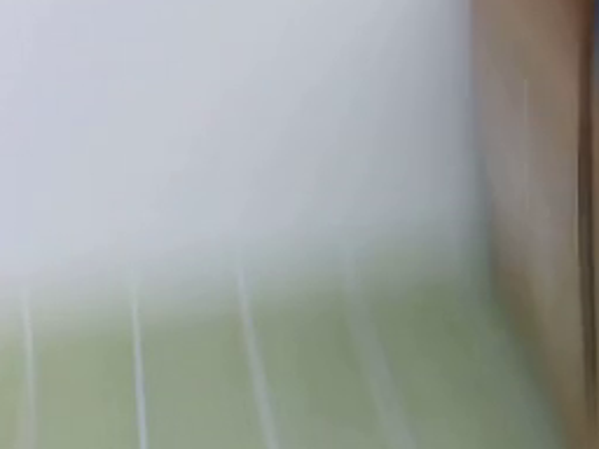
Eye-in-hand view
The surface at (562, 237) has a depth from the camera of 49 cm.
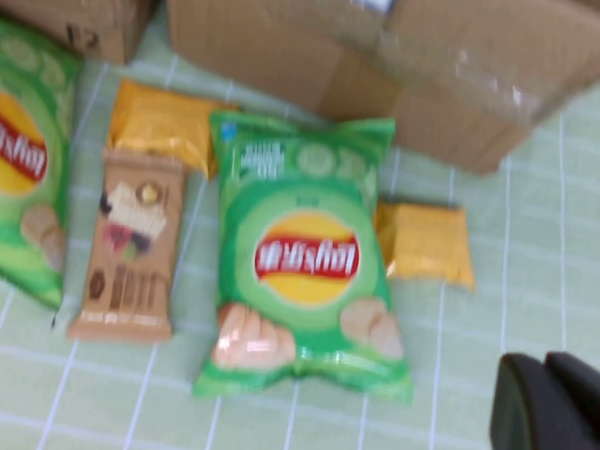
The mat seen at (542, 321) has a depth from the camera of 45 cm.
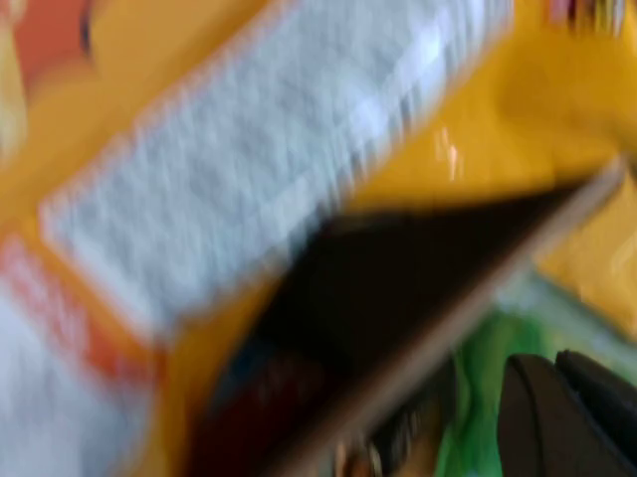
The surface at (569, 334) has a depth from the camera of 32 cm.
